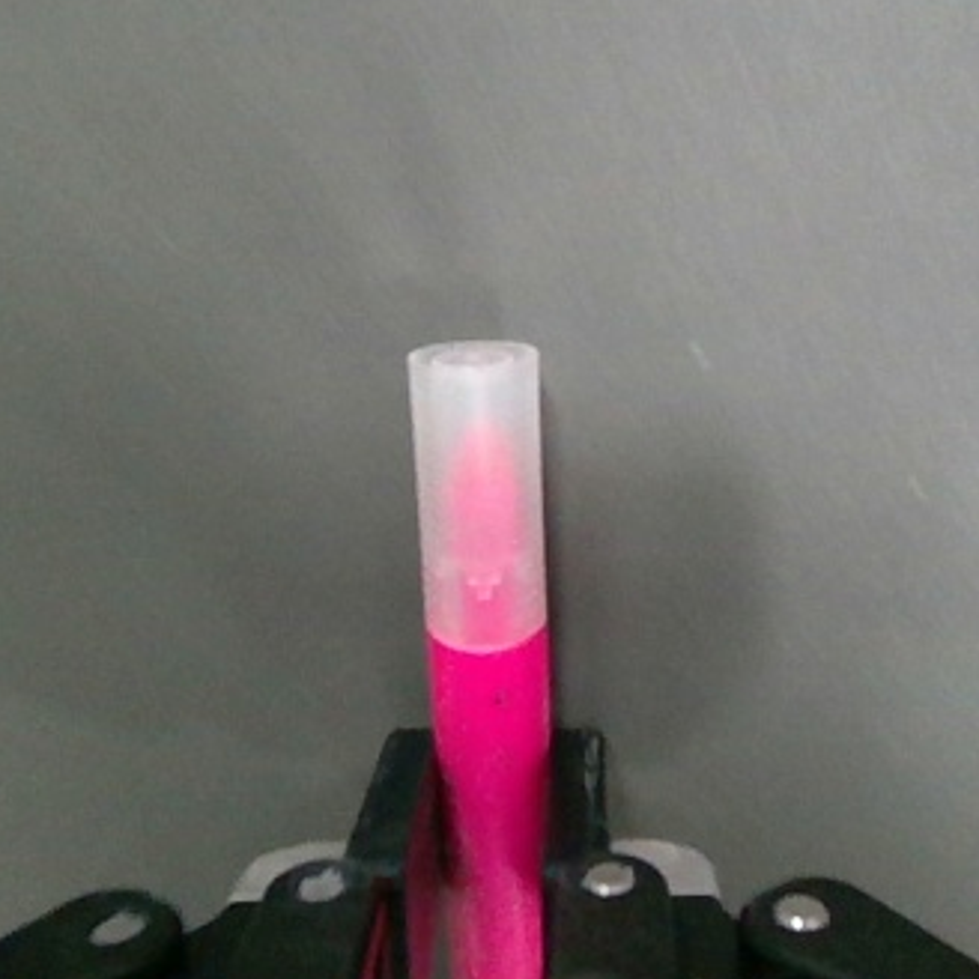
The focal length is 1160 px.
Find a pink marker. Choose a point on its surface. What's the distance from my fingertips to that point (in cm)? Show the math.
Where the fingertips would meet: at (497, 850), depth ~ 16.4 cm
Pink marker: at (479, 386), depth ~ 13.4 cm
Ahead = object depth - fingertip depth = 13.4 - 16.4 = -3.0 cm
Right of the fingertips ~ 0.0 cm
Down from the fingertips ~ -6.5 cm
Distance = sqrt(ahead**2 + right**2 + down**2) = sqrt((-3.0)**2 + 0.0**2 + (-6.5)**2) = 7.2 cm
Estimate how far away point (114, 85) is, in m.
0.15
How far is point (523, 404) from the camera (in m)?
0.14
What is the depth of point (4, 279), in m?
0.16
